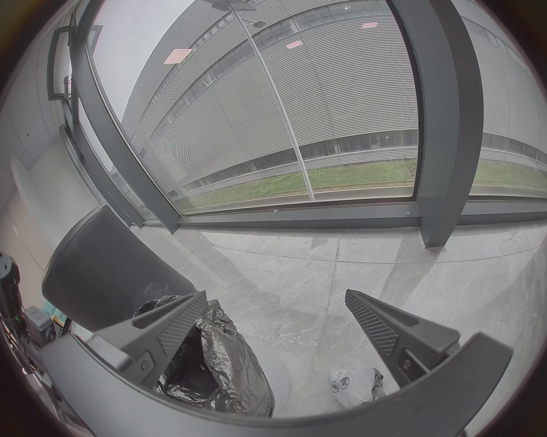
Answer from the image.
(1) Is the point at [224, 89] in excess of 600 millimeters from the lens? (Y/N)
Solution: N.
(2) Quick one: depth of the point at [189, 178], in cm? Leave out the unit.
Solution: 74.2
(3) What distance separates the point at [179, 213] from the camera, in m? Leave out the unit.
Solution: 1.089
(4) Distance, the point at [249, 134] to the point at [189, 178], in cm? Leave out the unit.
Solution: 48.0
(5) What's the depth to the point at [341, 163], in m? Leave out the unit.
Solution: 0.418
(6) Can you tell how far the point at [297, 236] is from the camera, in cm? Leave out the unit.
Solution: 53.6
